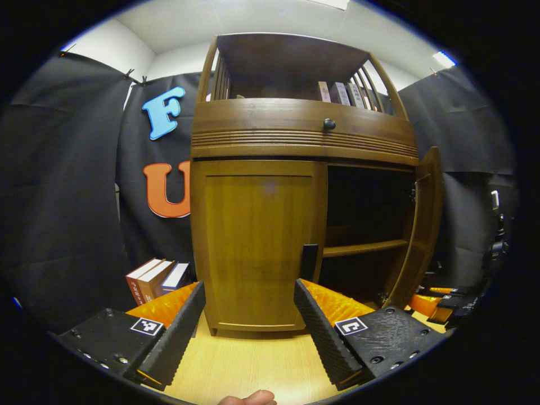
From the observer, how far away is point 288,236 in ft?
1.216

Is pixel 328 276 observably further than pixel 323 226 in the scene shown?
Yes

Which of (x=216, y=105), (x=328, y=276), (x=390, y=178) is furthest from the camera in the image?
(x=328, y=276)

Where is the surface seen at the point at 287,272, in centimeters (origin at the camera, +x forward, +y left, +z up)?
(38.4, -4.3, -18.2)

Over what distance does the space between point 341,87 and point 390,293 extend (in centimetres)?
88.5

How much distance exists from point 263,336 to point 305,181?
0.544 metres

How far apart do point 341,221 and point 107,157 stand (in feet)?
3.603

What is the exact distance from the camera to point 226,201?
34.8 centimetres

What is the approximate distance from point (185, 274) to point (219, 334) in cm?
26.9

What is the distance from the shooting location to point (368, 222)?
23.68 inches

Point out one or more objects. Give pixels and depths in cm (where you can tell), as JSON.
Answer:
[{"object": "cabinet", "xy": [301, 132], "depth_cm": 34.3}, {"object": "worktop", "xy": [245, 365]}]

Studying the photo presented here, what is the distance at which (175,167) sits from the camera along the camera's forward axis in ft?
2.509

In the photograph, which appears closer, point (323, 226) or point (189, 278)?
point (323, 226)

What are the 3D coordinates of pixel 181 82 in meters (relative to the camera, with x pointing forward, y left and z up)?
(0.754, 0.513, 0.833)

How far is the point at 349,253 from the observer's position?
15.08 inches

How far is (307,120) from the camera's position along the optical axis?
34.1 cm

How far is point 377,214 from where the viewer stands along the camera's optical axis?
547mm

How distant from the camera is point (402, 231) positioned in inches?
16.06
